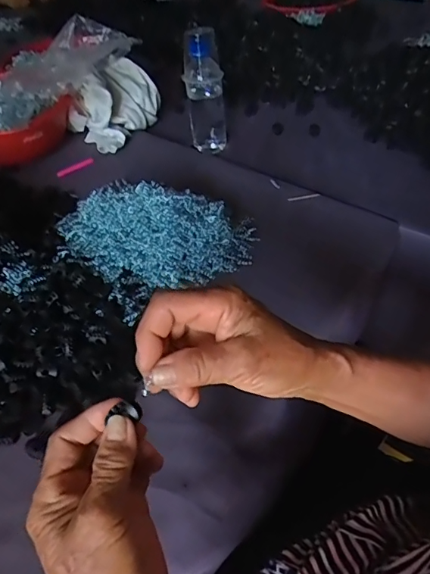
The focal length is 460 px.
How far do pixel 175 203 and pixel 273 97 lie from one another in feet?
1.61

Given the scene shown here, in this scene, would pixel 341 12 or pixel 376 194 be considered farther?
pixel 341 12

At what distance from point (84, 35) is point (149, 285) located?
0.46m

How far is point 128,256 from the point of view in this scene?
0.55 meters

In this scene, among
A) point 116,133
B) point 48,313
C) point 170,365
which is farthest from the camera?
point 116,133

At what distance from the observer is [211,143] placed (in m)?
0.81

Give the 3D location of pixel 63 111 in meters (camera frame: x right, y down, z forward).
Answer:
(-0.256, -0.297, 0.774)

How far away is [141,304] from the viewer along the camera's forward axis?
0.52 metres

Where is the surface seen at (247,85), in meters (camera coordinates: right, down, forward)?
(0.066, -0.416, 0.943)

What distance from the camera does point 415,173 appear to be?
690 millimetres

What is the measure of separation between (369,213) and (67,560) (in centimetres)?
55.7

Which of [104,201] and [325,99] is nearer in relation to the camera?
[104,201]

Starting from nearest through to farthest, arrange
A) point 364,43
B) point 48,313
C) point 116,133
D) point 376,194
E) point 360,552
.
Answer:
point 360,552
point 48,313
point 376,194
point 116,133
point 364,43

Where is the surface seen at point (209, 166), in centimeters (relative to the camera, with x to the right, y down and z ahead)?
(-0.9, -19.2, 72.4)

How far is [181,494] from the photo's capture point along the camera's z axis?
385 mm

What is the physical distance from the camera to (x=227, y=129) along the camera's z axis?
2.686 ft

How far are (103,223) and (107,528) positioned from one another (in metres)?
0.41

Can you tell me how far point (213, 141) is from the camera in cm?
80.6

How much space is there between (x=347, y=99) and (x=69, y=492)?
87.5 centimetres

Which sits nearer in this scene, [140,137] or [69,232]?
[69,232]

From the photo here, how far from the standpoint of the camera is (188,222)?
1.848 ft

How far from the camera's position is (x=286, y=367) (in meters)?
0.28

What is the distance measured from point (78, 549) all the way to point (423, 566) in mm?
192
